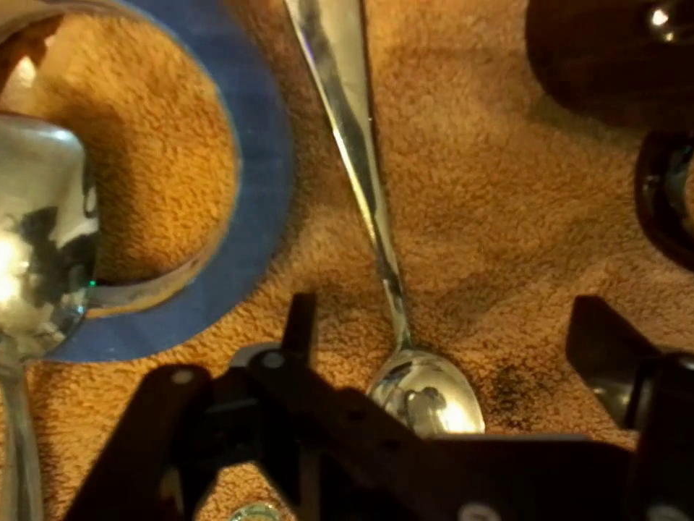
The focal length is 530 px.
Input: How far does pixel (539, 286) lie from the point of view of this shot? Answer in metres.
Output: It's about 0.196m away.
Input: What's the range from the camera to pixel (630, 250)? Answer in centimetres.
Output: 19.9cm from the camera.
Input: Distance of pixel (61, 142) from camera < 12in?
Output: yes
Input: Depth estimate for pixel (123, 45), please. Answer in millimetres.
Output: Looks like 150mm.
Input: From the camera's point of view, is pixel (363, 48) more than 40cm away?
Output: no
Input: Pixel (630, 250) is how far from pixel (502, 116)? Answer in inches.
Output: Roughly 2.9in.
